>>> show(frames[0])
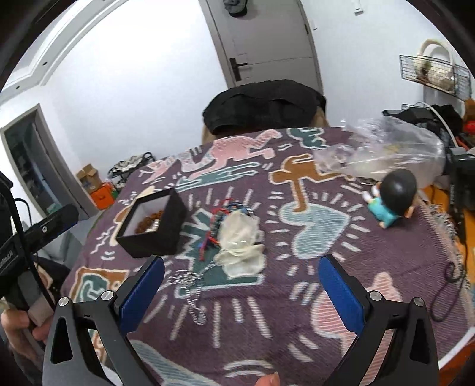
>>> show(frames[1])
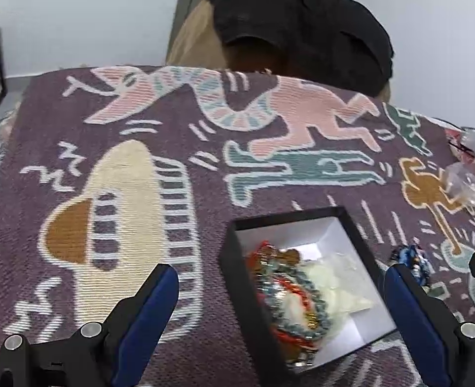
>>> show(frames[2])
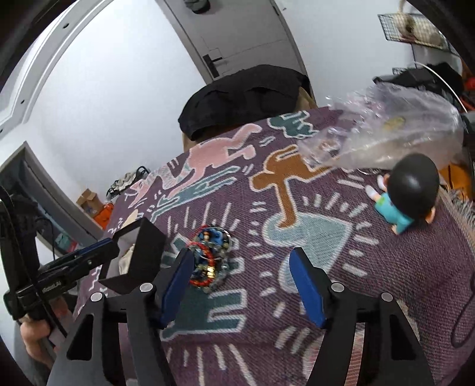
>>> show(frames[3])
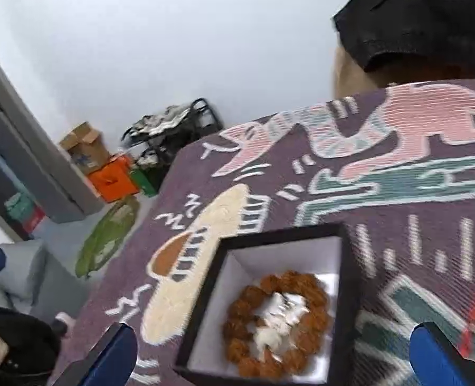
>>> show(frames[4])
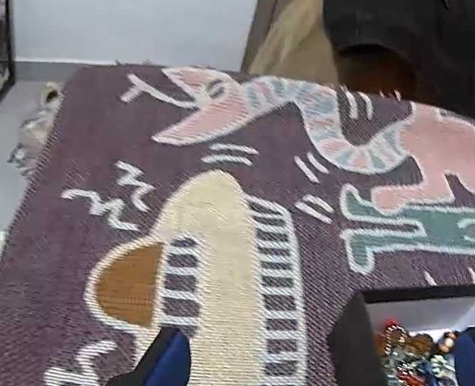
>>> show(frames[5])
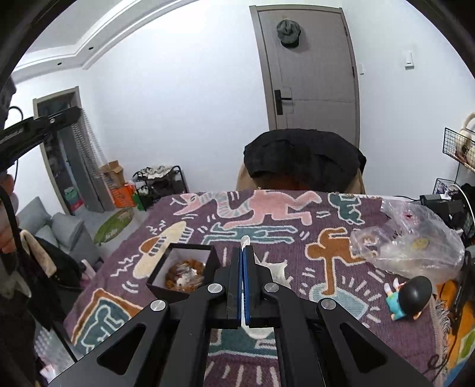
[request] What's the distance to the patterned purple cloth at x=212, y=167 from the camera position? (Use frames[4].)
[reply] 35.9 centimetres
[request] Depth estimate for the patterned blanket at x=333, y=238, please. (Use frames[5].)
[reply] 38.0 centimetres
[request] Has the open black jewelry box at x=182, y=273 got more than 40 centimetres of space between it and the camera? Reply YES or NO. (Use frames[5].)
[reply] NO
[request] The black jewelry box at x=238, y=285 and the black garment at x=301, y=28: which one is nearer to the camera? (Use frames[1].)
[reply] the black jewelry box
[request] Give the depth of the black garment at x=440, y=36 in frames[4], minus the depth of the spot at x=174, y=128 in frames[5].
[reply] -115.4 centimetres
